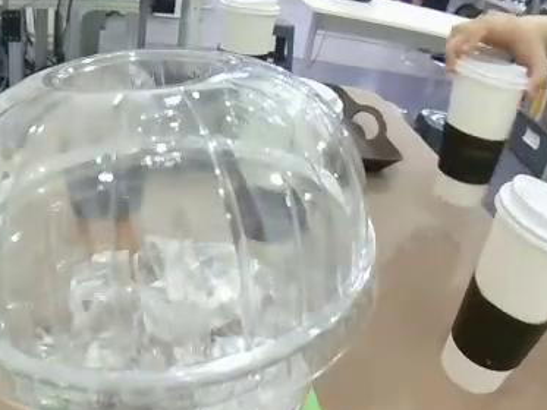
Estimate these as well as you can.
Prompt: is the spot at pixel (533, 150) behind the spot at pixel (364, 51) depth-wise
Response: no

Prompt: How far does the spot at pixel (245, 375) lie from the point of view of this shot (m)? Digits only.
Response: 0.09

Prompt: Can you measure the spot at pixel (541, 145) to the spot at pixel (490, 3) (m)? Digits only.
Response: 2.59

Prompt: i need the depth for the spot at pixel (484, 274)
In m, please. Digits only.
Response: 0.37

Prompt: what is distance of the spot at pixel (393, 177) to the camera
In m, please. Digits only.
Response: 0.71

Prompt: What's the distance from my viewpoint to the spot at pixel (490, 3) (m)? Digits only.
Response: 5.01

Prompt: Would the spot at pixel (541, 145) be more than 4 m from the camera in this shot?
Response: no

